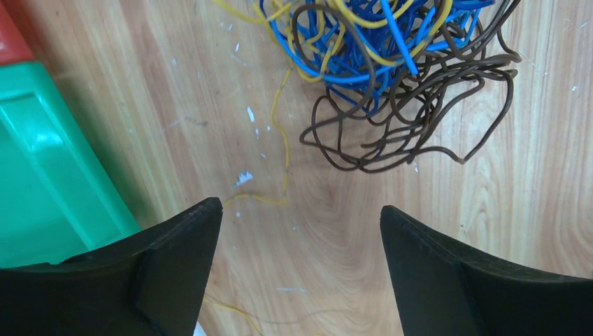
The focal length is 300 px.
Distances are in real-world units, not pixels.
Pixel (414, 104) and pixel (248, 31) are 100 millimetres apart.
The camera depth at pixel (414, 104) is 167 millimetres.
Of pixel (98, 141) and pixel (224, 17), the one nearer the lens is pixel (224, 17).
